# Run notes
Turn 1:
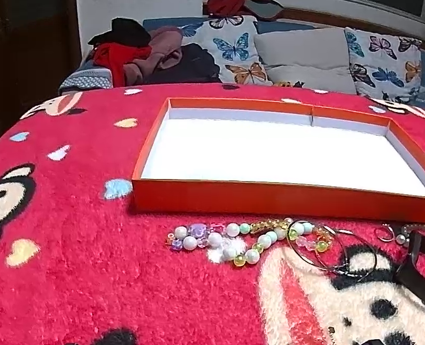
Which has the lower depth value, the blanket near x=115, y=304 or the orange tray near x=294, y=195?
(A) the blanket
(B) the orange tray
A
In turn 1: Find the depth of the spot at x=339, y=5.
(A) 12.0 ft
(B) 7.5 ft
B
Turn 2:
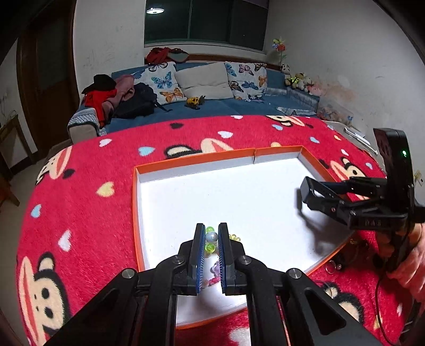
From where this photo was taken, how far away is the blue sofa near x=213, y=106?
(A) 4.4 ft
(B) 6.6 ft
A
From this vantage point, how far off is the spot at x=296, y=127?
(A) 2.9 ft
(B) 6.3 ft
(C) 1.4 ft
C
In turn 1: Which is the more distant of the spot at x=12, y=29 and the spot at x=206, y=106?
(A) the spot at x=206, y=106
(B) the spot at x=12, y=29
B
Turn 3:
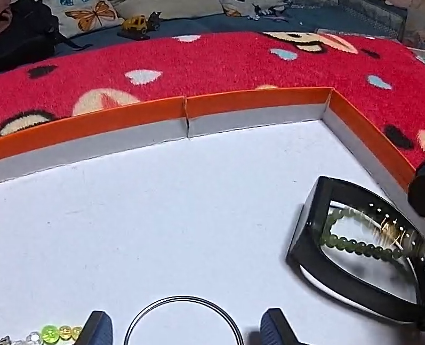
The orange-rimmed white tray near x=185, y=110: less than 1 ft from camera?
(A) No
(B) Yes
B
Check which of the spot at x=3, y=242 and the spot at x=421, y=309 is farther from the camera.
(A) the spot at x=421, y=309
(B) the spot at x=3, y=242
B
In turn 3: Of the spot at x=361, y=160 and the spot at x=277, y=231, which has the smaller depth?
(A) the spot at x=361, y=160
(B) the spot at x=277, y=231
B
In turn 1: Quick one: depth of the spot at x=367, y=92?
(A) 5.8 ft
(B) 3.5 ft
A
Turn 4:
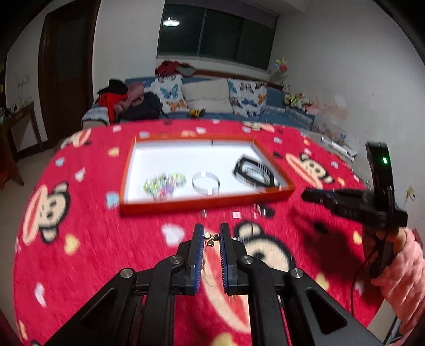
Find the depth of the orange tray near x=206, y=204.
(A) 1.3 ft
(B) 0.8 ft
B
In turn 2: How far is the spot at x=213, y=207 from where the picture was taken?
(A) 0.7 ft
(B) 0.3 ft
A
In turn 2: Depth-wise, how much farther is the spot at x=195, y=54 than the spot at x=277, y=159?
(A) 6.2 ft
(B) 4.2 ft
B
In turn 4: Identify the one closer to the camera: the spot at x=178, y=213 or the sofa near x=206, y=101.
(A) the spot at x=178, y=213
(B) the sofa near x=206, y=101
A
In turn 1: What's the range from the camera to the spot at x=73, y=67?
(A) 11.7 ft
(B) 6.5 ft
B
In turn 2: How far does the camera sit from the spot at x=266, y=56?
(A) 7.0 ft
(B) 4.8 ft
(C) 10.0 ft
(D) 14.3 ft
A
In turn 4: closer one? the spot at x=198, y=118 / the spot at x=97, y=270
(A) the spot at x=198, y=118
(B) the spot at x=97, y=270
B
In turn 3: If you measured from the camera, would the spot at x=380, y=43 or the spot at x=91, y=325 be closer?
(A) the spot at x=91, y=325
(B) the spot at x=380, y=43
A
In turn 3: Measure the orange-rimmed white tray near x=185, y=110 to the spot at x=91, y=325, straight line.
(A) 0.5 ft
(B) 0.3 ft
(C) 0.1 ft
A
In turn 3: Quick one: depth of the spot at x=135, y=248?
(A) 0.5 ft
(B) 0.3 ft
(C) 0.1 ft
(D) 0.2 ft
A
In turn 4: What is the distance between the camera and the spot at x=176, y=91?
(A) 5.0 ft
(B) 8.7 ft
A
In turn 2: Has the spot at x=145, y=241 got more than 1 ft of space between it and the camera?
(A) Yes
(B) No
B
